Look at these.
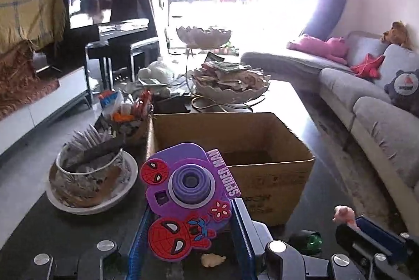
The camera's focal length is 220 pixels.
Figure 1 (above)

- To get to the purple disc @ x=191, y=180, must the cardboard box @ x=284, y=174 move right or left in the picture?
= left
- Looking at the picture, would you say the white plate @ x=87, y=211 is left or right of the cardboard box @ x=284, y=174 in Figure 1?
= left
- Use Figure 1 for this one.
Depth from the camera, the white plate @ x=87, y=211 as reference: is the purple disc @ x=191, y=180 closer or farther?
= closer
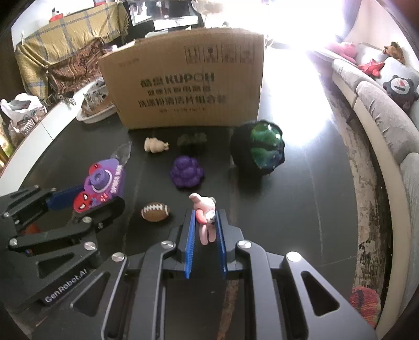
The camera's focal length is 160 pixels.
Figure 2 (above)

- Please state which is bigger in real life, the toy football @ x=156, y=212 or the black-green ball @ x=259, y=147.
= black-green ball
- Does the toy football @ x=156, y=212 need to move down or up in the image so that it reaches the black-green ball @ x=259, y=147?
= up
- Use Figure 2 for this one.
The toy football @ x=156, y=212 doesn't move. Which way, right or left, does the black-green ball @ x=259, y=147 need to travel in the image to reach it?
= left
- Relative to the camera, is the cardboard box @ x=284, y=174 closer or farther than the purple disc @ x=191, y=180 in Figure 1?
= farther
